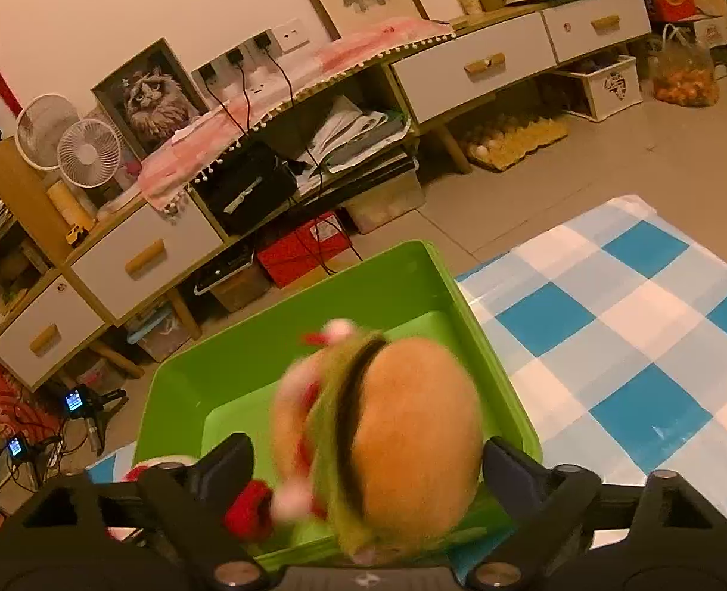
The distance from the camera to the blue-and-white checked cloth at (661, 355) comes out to 22.7 centimetres.
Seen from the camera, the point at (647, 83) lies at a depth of 113.2 centimetres.
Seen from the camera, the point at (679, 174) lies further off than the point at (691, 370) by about 60.6 centimetres.
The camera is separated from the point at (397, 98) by 99.1 centimetres.
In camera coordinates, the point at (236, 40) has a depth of 104.9 centimetres.
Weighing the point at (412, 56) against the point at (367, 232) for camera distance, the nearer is the point at (412, 56).
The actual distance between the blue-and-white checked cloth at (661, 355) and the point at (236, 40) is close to 123.0 centimetres.
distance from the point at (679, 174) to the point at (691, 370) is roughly 87.7 centimetres
